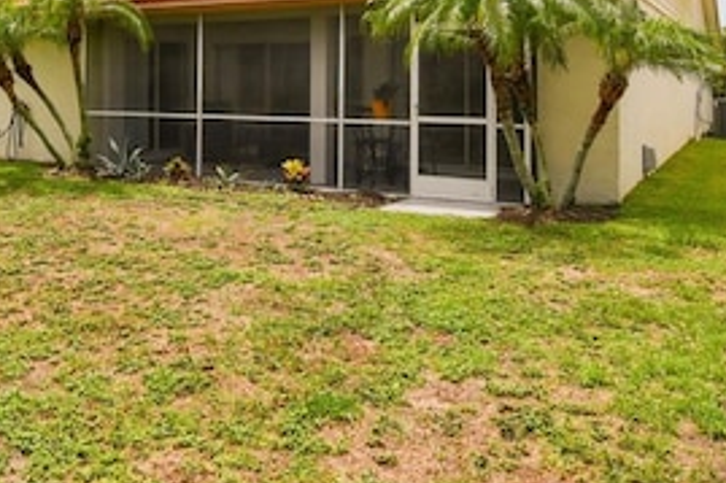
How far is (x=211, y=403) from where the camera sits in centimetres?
462

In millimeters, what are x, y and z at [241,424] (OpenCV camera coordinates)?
(-680, 964, 4397)

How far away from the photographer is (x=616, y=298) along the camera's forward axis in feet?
22.0

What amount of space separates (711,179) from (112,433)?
468 inches

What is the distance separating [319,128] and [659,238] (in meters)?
4.96

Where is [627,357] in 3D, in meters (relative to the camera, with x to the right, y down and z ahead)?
(1.63, 0.69, 5.53)

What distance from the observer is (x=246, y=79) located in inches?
485

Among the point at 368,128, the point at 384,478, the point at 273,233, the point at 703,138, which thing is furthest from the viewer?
the point at 703,138

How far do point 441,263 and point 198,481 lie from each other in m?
4.15

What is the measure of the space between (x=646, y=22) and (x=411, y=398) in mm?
5873

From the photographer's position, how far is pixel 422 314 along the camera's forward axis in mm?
6167

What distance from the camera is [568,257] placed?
26.0 feet

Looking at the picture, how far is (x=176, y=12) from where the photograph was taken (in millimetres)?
11967

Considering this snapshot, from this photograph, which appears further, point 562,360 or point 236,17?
point 236,17

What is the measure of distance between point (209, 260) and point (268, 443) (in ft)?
11.5

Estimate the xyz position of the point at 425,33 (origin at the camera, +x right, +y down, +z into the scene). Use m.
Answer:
(0.65, -2.29, 8.60)

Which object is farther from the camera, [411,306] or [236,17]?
[236,17]

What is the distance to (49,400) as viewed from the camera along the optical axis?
14.8 feet

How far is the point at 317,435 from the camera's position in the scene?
435 centimetres

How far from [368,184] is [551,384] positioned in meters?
6.81

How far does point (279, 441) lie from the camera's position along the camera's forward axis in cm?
426

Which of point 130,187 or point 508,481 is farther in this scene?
point 130,187

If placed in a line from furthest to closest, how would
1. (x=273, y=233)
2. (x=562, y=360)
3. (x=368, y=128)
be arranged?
(x=368, y=128), (x=273, y=233), (x=562, y=360)
